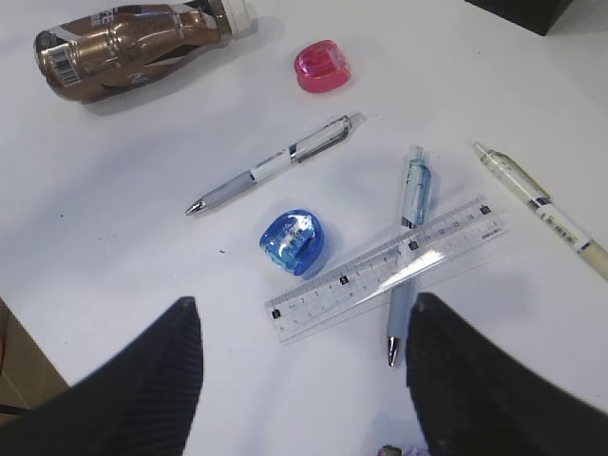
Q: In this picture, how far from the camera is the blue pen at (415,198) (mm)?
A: 315 millimeters.
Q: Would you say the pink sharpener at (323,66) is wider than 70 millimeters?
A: No.
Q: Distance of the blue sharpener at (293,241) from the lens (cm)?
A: 30.6 centimeters.
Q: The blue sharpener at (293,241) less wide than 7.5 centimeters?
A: Yes.
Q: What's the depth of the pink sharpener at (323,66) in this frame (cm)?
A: 36.2 centimeters.
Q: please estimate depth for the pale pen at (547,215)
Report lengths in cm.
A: 29.8 centimeters.
